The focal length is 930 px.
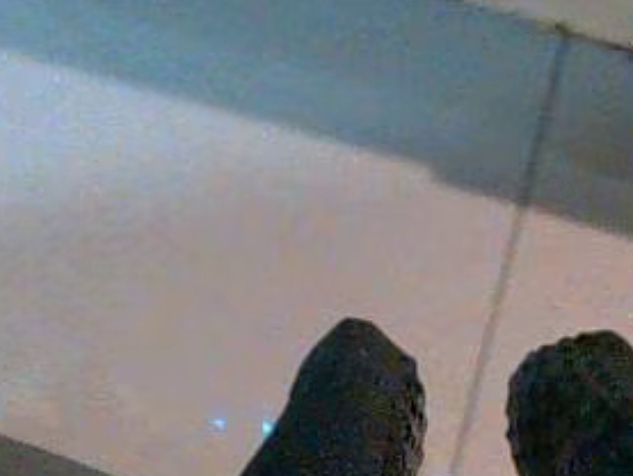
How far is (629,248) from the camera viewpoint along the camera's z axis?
25.30 inches

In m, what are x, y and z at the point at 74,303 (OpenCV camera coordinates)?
(-0.171, 0.047, 0.667)

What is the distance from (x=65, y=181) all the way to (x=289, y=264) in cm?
17.0

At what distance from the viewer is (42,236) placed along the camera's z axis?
674 millimetres

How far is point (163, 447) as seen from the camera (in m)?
0.651

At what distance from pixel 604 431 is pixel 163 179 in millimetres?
610

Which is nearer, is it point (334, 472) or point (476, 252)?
point (334, 472)

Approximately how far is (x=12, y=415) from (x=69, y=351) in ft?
0.197

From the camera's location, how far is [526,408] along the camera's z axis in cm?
9.7

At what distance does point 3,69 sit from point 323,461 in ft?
2.187

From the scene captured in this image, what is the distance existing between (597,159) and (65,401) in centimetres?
41.7

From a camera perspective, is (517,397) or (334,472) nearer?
(334,472)

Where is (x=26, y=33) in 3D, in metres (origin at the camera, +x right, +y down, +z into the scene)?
(-0.205, -0.145, 0.685)

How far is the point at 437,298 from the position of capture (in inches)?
25.57

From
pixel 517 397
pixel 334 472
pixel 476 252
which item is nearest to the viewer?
pixel 334 472

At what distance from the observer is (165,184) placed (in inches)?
26.36

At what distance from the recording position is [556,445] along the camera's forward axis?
0.086 metres

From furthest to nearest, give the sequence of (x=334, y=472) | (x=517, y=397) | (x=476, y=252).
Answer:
(x=476, y=252)
(x=517, y=397)
(x=334, y=472)

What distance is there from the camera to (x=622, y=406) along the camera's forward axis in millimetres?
80

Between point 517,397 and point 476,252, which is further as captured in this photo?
point 476,252

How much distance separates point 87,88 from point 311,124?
0.162m

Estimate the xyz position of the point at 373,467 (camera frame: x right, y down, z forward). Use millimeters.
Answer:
(5, 18, 72)

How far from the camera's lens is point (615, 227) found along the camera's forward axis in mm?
645
